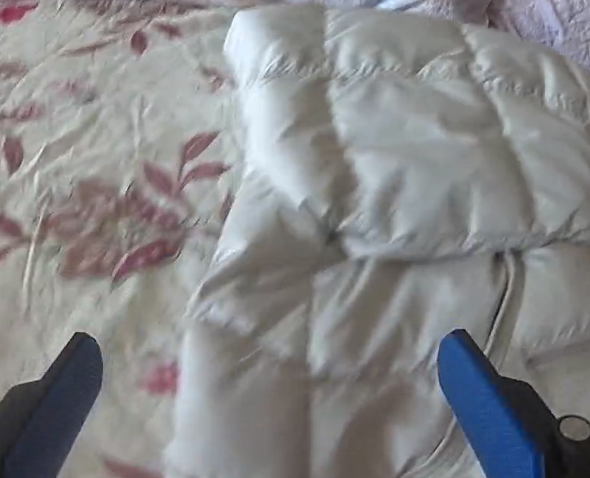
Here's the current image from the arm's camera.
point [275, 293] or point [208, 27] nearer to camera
point [275, 293]

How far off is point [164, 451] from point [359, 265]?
11.4 cm

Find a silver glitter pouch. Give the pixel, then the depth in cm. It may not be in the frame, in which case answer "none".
none

